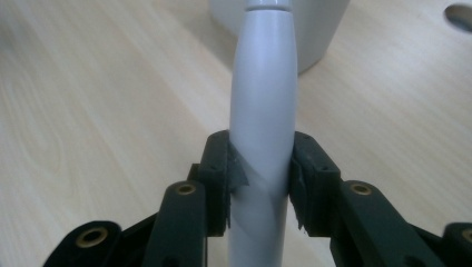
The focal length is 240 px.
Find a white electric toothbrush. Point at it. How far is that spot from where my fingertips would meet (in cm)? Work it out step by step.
Where the fingertips would meet: pixel (254, 147), depth ≈ 11.2 cm
White electric toothbrush: pixel (262, 111), depth ≈ 8.0 cm
Forward = object depth - fingertip depth = 8.0 - 11.2 = -3.2 cm
Right of the fingertips ≈ 0.0 cm
Down from the fingertips ≈ -1.4 cm
Distance = √(forward² + right² + down²) = √((-3.2)² + 0.0² + (-1.4)²) = 3.5 cm
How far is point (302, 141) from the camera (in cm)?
8.9
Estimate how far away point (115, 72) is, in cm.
25.4
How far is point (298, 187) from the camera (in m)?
0.08
